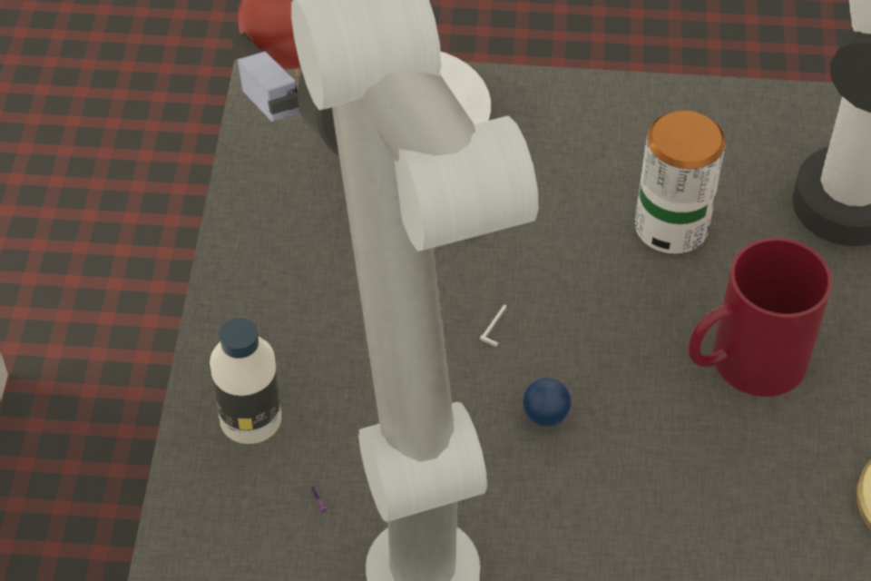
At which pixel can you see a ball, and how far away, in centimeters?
[546, 401], 143.2 centimeters

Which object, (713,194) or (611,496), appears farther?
(713,194)

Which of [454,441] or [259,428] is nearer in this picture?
[454,441]

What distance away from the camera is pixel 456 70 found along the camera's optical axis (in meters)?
1.687

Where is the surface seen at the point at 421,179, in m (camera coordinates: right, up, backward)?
(-0.008, 0.064, -1.025)

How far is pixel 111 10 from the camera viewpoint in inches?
103.88

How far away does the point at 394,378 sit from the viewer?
115.6cm

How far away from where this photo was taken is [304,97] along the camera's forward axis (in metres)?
1.162

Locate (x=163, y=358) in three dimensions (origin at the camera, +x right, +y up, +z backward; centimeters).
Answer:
(-34.5, -8.6, -225.1)

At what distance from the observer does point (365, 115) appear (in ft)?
3.418

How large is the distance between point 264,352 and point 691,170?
389 millimetres

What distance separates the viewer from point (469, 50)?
258.9 centimetres

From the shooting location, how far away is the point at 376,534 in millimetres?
1399

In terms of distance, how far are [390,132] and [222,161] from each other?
2.058 feet

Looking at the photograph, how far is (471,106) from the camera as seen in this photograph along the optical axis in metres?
1.665

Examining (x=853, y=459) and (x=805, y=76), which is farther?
(x=805, y=76)

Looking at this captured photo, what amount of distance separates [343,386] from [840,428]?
414 millimetres

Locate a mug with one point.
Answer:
(759, 335)

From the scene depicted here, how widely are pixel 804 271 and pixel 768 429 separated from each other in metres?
0.133
